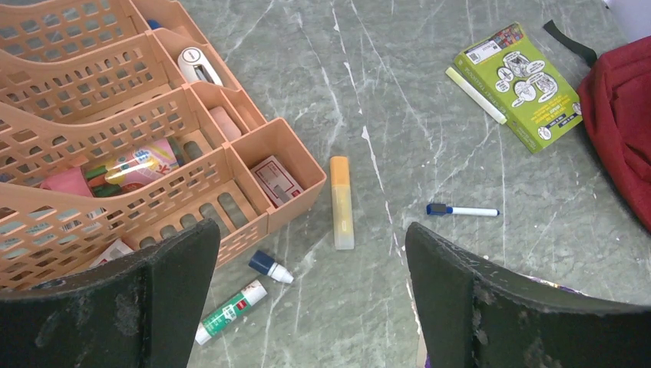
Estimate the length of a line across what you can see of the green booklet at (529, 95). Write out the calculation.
Actual size ≈ 19.4 cm
Edge pixels: (484, 40), (562, 135)
Size in the image = √((562 − 484)² + (135 − 40)²) = 123 px
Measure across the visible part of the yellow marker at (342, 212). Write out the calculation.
Actual size ≈ 11.7 cm
Edge pixels: (338, 156), (345, 249)
Size in the image = √((345 − 338)² + (249 − 156)²) = 93 px
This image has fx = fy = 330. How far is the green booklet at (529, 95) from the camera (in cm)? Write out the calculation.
Distance = focal length × actual size / size in the image = 330 × 19.4 / 123 = 52.0 cm
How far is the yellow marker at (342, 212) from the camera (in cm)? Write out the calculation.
Distance = focal length × actual size / size in the image = 330 × 11.7 / 93 = 41.5 cm
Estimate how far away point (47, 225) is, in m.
0.262
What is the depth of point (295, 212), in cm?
37.6
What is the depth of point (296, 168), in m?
0.382
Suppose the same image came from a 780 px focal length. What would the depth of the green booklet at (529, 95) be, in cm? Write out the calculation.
Distance = focal length × actual size / size in the image = 780 × 19.4 / 123 = 123.0 cm
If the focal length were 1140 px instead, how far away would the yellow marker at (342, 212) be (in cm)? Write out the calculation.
Distance = focal length × actual size / size in the image = 1140 × 11.7 / 93 = 143.4 cm
